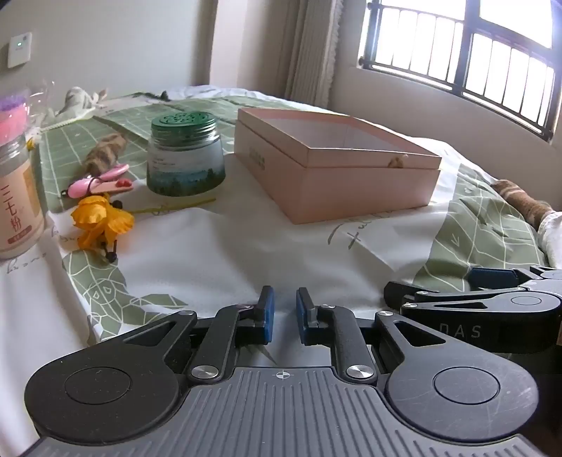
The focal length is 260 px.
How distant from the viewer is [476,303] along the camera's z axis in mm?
110

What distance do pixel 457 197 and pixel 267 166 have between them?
299mm

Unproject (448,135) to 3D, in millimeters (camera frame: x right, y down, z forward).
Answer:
(1022, -588, 1303)

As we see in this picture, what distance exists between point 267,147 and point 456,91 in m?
1.627

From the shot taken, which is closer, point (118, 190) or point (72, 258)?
point (72, 258)

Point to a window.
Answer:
(474, 53)

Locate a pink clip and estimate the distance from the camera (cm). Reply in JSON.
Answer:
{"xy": [100, 182], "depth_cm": 23.9}

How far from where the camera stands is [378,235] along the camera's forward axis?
215 millimetres

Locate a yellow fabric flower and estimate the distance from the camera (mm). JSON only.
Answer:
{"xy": [100, 219], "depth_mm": 167}

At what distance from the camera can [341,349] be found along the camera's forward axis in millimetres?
69

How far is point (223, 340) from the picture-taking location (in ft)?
0.242

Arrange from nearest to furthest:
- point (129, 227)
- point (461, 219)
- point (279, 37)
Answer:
point (129, 227)
point (461, 219)
point (279, 37)

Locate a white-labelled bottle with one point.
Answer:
[18,196]

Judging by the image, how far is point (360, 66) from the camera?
1.535m

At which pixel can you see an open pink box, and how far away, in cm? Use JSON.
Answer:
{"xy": [330, 175], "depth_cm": 22.0}

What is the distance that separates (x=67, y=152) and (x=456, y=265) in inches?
22.86

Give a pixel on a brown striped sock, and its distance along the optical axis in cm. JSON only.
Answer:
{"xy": [105, 151], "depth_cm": 27.9}

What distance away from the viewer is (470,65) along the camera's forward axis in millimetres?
1043

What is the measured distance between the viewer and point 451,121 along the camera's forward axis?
4.122 ft

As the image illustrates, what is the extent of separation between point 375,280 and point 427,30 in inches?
72.08

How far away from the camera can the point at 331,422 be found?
43 millimetres

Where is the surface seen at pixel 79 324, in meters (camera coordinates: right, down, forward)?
(-0.115, 0.053, 0.110)

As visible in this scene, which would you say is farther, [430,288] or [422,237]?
[422,237]
